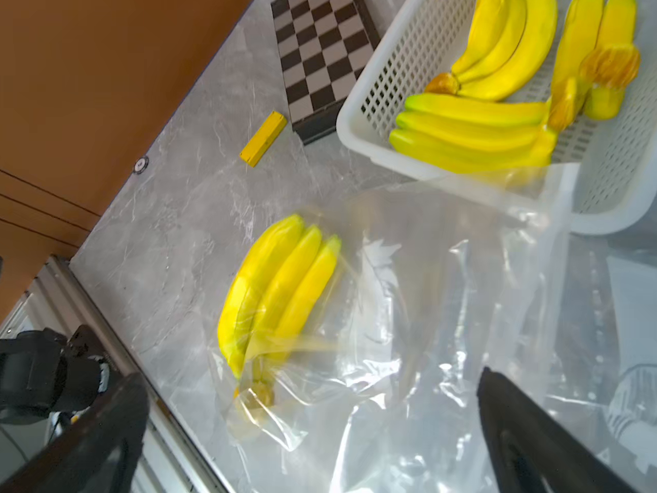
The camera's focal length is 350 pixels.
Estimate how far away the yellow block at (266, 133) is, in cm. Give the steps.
Real size ≈ 9.3 cm
Opposite edges: (245, 162), (281, 114)
Size in pixels = √((281 - 245)² + (162 - 114)²) = 60 px
Depth = focal length × real size / size in pixels = 350 × 9.3 / 60 = 54.3 cm
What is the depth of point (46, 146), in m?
0.627
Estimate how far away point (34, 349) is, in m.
0.418
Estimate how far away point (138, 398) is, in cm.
9.2
